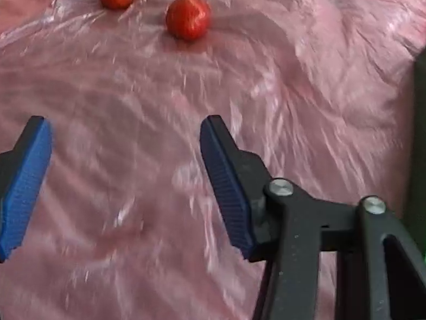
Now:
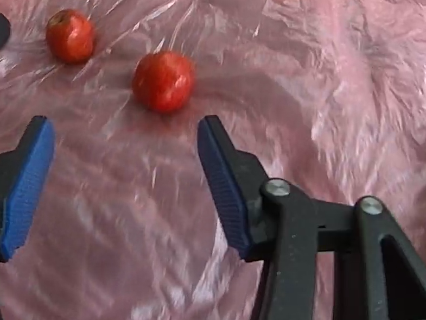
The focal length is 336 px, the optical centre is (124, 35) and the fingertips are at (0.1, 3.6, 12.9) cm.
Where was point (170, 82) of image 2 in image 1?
[193, 17]
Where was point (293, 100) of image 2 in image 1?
[281, 30]
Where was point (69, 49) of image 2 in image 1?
out of view
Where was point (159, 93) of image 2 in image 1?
[185, 24]
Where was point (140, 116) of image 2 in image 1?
[171, 42]
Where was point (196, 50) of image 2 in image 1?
out of view
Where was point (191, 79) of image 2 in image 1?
[208, 15]
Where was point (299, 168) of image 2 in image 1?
[287, 76]
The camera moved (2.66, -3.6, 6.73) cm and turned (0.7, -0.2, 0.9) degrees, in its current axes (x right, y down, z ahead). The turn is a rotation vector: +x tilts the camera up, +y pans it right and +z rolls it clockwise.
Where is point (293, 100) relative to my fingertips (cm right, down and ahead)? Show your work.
Same point in image 1: (281, 30)
Lens distortion: too large to triangulate
Depth ≈ 15.6 cm
Right of the camera ≈ 8.8 cm
Down from the camera ≈ 3.4 cm
Offset = (right, down, depth) - fingertips = (8.8, 3.4, 15.6) - (0.1, 3.6, 12.9) = (8.7, -0.2, 2.7) cm
Between the fingers? no
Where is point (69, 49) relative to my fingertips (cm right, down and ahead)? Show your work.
Same point in image 1: out of view, so can't triangulate
Depth ≈ 19.8 cm
Right of the camera = (x - centre x) * depth / focal length = (69 - 124) * 19.8 / 336 = -3.2 cm
Down from the camera = (y - centre y) * depth / focal length = (49 - 35) * 19.8 / 336 = 0.8 cm
Offset = (right, down, depth) - fingertips = (-3.2, 0.8, 19.8) - (0.1, 3.6, 12.9) = (-3.3, -2.8, 6.9) cm
Between the fingers? no
